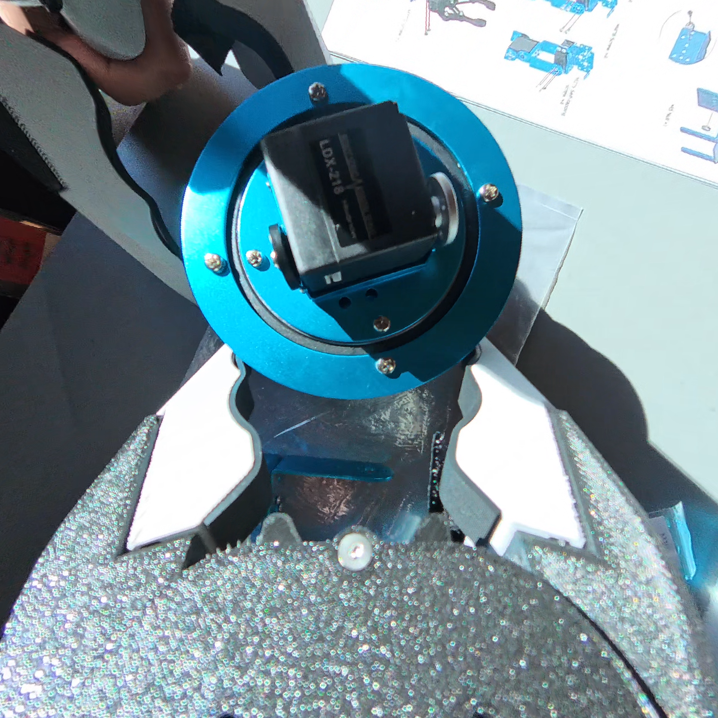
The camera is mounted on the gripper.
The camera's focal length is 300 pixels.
Work out how far point (50, 337) is from the camera's viewpoint. [cm] Roughly is fine. Just the number. 18
Is point (248, 49) at a shallower depth than point (537, 271)? Return a boolean. True
How far back from the lens is point (103, 269) (cm)? Roughly is fine. Just the number. 18
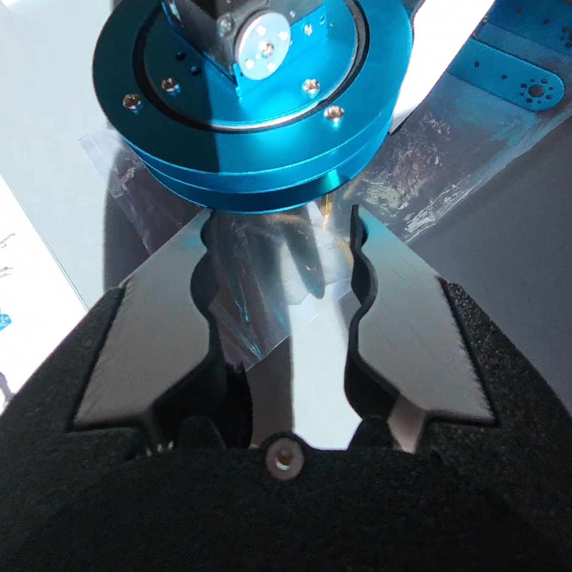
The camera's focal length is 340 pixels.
Work out how far point (498, 336) is from the camera's viewpoint. [cm] Roughly is fine. Just the number. 8
Is point (246, 123) at a shallower depth than point (42, 202)? Return a boolean. True
How far back from the lens is point (305, 71) (cm)? Roughly is fine. Just the number. 11
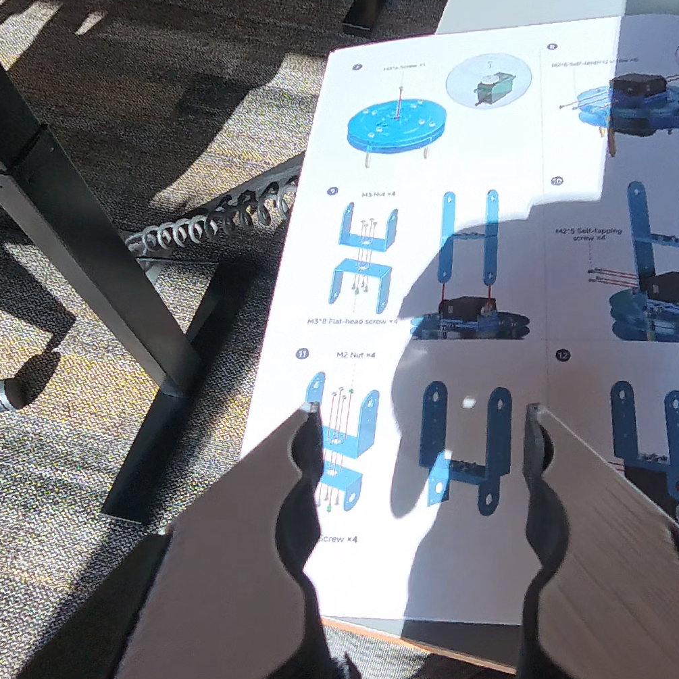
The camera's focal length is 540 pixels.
Work out how far point (100, 165) is from the camera's viewpoint. [cm] Roughly is fine. Just the number. 149
Is point (613, 226) at a shallower depth than point (13, 418)? Return a boolean. True
How far back from the lens is point (192, 475) (cm)? Roughly is fine. Just the number. 100
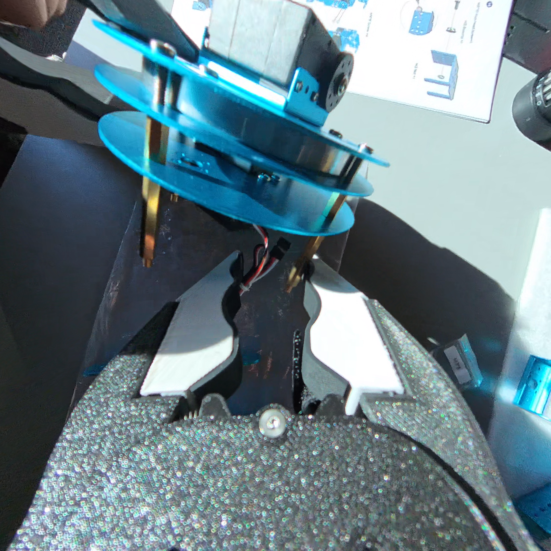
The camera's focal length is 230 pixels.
Work out how far point (272, 478) is from the camera's viewpoint. [cm] Roughly is fine. Just the number. 4
Is point (4, 399) at a shallower depth than point (325, 476)? Return a boolean. False
How far back from the lens is point (49, 1) (cm)? Roughly is fine. Just the number. 12
